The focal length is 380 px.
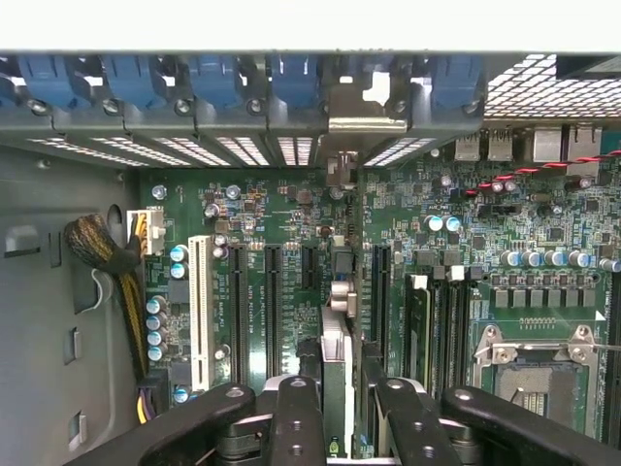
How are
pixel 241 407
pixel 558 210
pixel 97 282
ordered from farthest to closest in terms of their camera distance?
pixel 558 210, pixel 97 282, pixel 241 407

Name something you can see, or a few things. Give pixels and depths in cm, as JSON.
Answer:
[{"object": "gpu", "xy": [337, 370], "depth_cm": 13.0}, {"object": "motherboard", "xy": [291, 209], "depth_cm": 21.8}, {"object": "blue slot clips", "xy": [214, 83], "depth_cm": 9.4}]

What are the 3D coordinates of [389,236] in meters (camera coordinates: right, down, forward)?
(0.046, -0.001, 0.220)

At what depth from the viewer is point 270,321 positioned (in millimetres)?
221

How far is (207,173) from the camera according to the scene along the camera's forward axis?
0.216 metres

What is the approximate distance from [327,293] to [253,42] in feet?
0.558

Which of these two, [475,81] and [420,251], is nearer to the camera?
[475,81]

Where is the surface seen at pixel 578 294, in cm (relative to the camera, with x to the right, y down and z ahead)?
(15.7, 3.3, 22.0)

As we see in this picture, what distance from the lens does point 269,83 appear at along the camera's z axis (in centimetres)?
10.5

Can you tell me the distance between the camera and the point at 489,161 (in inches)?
8.53

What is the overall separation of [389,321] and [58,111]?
0.186 meters

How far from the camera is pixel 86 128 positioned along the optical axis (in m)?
0.108

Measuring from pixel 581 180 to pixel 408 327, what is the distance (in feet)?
0.417

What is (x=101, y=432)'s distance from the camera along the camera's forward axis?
18.6 cm

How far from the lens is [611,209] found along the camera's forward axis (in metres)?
0.223

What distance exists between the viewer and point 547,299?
0.218 m

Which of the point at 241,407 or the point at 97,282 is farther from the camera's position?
the point at 97,282

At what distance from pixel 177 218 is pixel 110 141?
0.093m
